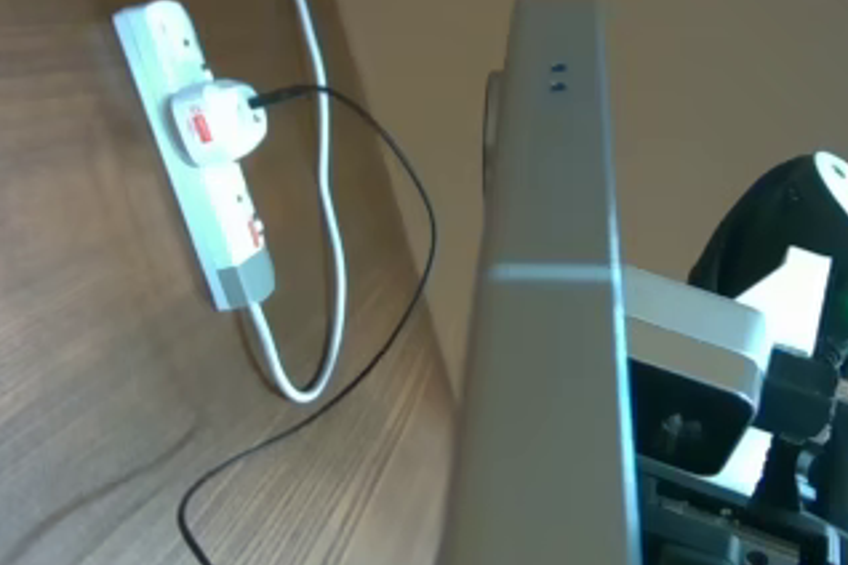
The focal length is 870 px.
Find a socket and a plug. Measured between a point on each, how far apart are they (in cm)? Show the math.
Socket: pixel (158, 30), depth ~ 53.0 cm
Plug: pixel (217, 121), depth ~ 52.8 cm
Offset across the image ~ 6.8 cm
Depth offset = 53.0 - 52.8 = 0.2 cm
Total distance = sqrt(offset across the image**2 + depth offset**2) = sqrt(6.8**2 + 0.2**2) = 6.8 cm
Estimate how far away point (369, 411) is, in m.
0.799
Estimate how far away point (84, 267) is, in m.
0.459
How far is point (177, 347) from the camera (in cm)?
52.8
